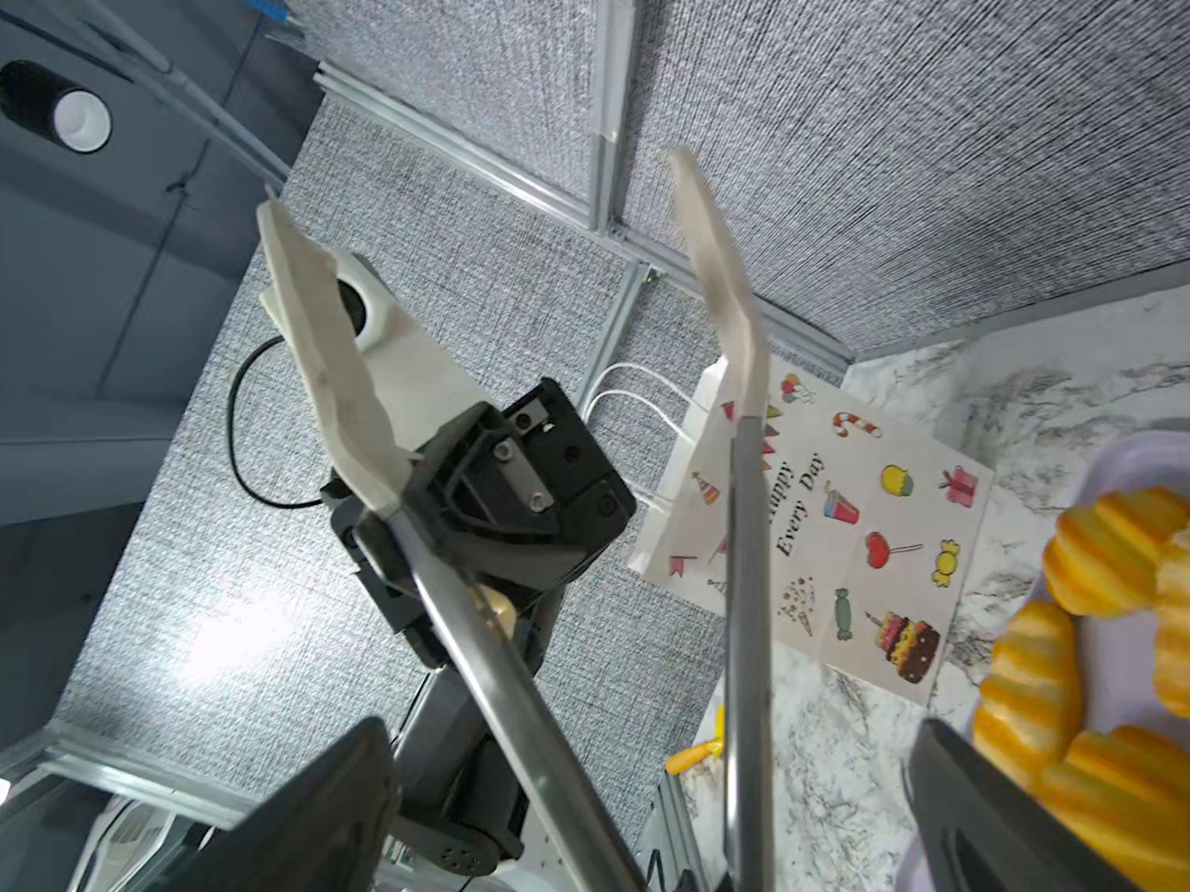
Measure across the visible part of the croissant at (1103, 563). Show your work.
True size ≈ 7.9 cm
Opposite edges: (1080, 614), (1136, 492)
Size in pixels = √((1136 - 1080)² + (614 - 492)²) = 134 px
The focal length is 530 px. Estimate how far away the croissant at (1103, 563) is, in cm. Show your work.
Distance = focal length · true size / size in pixels = 530 · 7.9 / 134 = 31.2 cm
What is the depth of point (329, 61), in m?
0.802
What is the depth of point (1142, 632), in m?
0.320
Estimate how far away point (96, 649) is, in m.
0.822
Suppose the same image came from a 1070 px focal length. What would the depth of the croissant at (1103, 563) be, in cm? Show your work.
Distance = focal length · true size / size in pixels = 1070 · 7.9 / 134 = 63.1 cm
